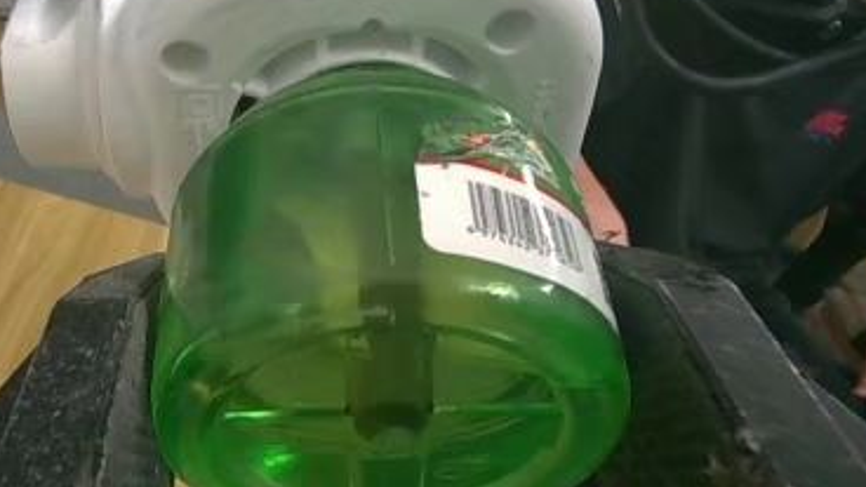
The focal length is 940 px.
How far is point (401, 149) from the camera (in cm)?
8.1
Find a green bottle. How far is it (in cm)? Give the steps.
Pixel: (391, 363)
Opposite edges: (161, 302), (605, 302)
Size in pixels = 605 − 161 = 444 px
Physical size ≈ 3.8 cm
Depth = focal length × physical size ÷ size in pixels = 940 × 3.8 ÷ 444 = 8.0 cm
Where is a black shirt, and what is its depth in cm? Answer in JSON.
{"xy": [853, 147], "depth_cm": 93.4}
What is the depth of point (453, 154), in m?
0.081
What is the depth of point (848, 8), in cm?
28.5
